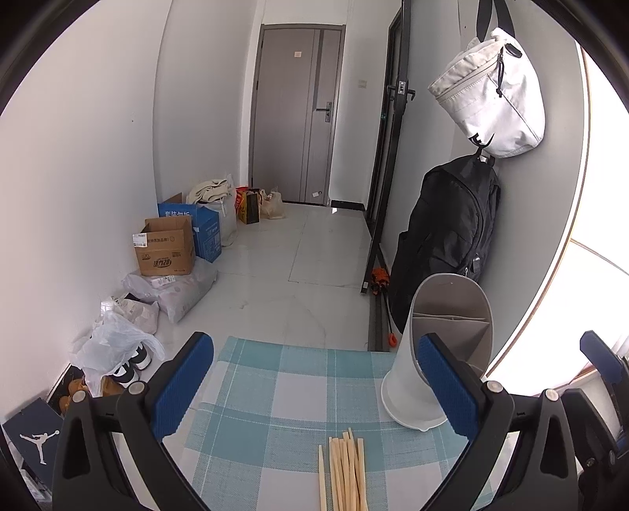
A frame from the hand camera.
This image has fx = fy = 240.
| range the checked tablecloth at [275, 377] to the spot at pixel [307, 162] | 90.5 in |
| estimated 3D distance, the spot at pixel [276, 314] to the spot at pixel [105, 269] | 31.0 in |
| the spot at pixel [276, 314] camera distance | 40.5 in |
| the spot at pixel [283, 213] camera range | 80.1 in |
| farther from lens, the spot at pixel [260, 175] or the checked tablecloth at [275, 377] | The spot at pixel [260, 175] |
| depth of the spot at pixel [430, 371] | 3.5 in |
